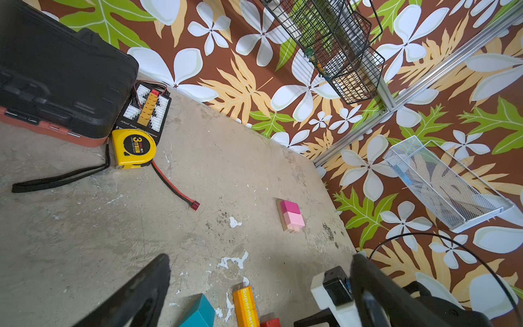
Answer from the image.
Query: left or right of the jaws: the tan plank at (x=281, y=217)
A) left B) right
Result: B)
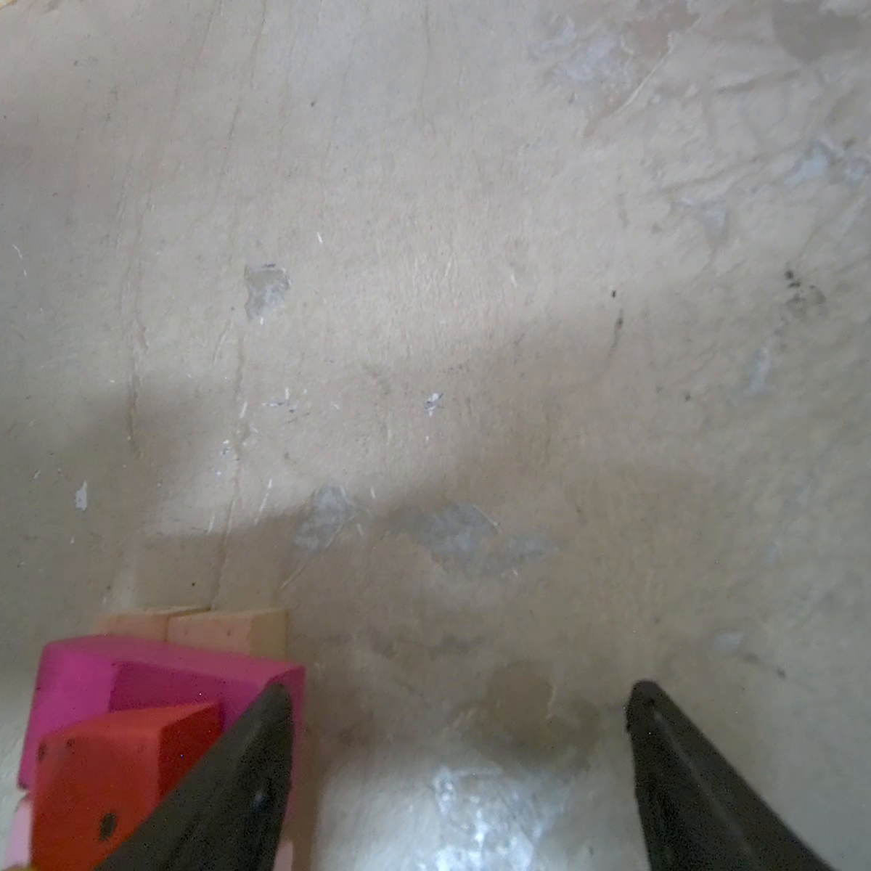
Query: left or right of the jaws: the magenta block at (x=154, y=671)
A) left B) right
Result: A)
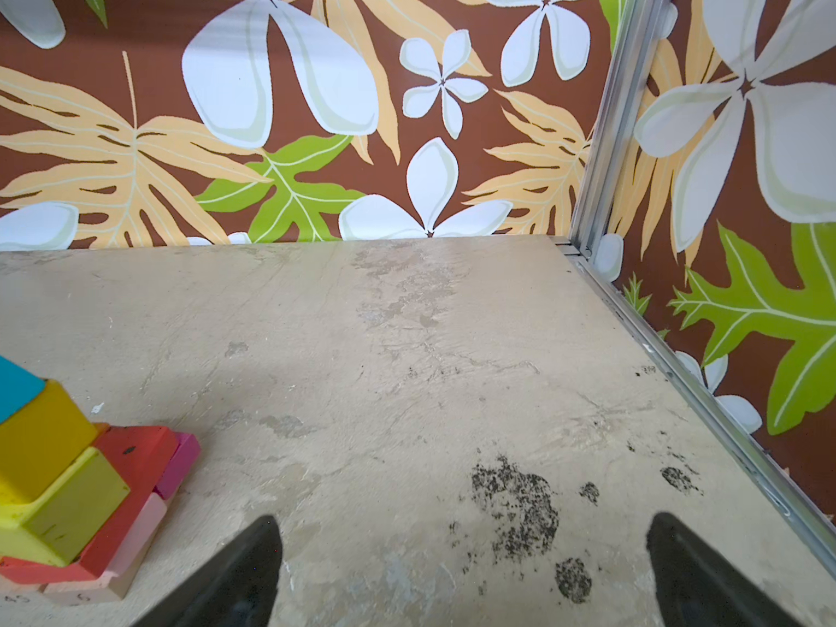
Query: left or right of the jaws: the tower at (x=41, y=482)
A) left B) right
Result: A)
